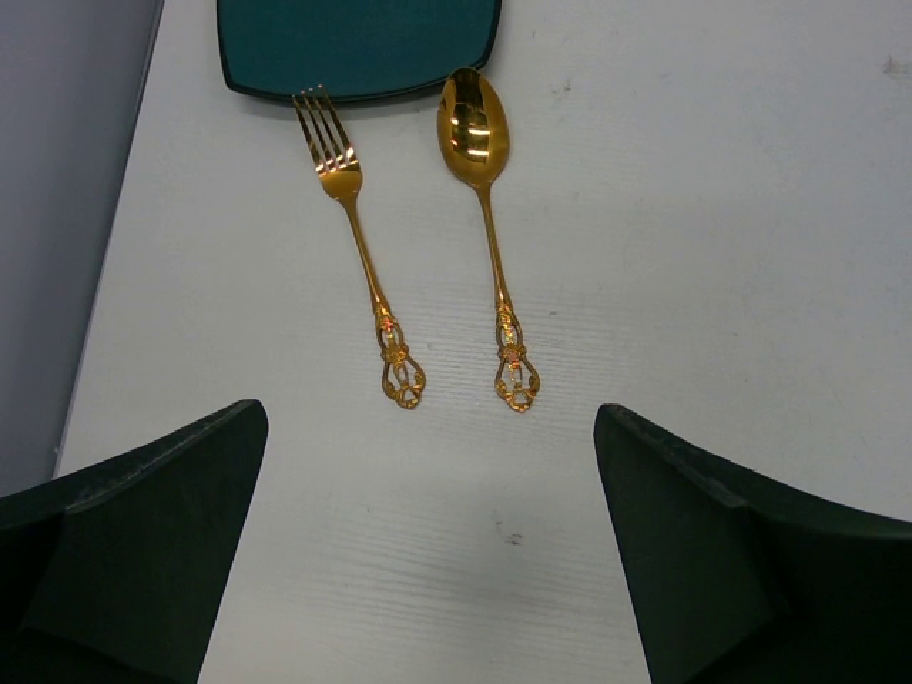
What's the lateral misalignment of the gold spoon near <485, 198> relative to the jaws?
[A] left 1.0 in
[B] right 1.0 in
B
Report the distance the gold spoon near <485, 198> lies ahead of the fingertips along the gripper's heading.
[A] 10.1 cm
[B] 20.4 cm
B
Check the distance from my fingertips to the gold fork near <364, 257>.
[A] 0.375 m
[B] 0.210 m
B
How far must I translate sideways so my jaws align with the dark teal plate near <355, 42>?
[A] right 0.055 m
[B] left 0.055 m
B
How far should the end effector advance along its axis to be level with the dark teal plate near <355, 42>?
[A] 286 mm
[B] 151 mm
A
